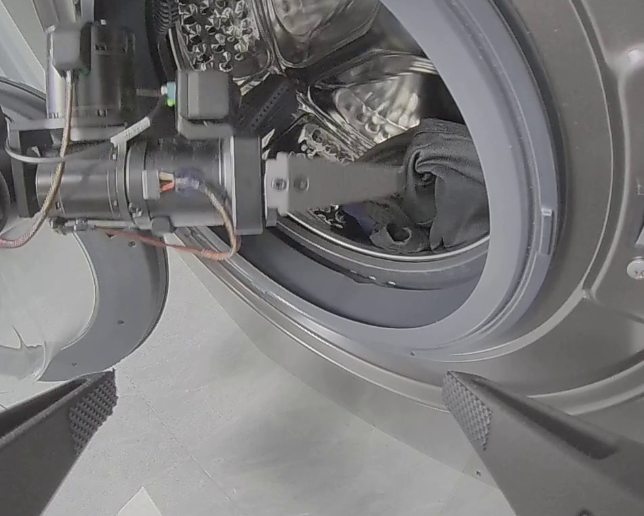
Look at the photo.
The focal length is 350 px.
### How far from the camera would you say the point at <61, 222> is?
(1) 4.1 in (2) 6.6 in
2

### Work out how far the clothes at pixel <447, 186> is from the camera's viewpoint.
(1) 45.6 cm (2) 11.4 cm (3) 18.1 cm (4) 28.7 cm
4

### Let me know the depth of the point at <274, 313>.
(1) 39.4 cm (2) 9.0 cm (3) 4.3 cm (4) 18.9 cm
1

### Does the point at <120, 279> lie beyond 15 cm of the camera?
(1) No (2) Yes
2

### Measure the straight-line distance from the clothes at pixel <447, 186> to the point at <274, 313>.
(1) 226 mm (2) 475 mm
1

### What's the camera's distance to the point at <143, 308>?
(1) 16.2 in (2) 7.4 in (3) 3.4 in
1

